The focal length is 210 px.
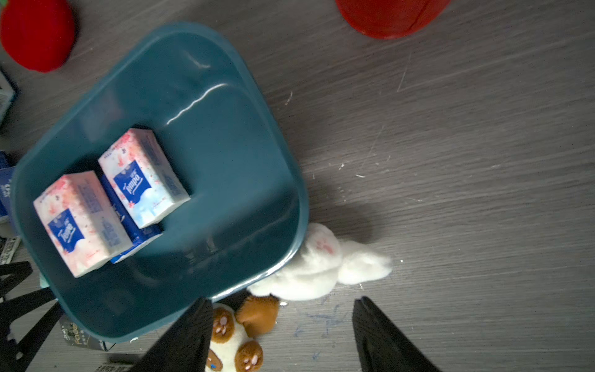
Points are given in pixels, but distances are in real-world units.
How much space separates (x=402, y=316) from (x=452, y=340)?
45 mm

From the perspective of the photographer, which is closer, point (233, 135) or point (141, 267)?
point (233, 135)

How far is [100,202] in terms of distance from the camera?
0.190 meters

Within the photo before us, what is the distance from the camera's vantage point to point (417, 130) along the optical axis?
167 mm

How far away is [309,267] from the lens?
0.145 meters

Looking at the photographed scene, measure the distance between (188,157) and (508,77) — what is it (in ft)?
0.887

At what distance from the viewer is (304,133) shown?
0.610 ft

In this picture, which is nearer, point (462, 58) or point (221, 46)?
point (221, 46)

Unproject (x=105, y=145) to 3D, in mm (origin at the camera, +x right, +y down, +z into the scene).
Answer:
(-169, -36, 191)

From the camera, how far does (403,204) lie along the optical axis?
0.178 m

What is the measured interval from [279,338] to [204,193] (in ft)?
0.545

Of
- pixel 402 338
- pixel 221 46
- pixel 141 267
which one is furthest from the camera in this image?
pixel 141 267

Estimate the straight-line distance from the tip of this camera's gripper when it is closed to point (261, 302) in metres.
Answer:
0.129

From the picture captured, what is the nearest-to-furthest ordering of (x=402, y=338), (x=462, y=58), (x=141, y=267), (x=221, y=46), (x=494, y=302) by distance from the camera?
(x=402, y=338)
(x=221, y=46)
(x=462, y=58)
(x=494, y=302)
(x=141, y=267)

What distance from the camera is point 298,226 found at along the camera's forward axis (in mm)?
133

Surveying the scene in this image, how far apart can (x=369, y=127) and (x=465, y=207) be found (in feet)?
0.323

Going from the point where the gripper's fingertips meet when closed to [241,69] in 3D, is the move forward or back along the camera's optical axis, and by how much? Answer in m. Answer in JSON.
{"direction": "forward", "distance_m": 0.031}

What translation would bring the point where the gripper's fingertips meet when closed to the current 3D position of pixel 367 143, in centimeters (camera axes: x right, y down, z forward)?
(6.6, -8.4, 8.1)

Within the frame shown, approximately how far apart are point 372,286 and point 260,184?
0.453ft

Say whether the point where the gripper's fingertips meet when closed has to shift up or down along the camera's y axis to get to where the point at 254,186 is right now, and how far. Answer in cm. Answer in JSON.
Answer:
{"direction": "up", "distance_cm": 5.1}

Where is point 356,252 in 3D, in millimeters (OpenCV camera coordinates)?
(50, 46, 157)

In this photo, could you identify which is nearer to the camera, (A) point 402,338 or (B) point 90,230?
(A) point 402,338

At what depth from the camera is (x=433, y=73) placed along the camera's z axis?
0.159 m

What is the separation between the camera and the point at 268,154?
0.191 m

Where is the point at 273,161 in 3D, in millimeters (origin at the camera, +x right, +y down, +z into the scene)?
(-15, -22, 191)

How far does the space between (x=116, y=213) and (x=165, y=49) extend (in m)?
0.149

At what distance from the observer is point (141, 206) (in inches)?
7.50
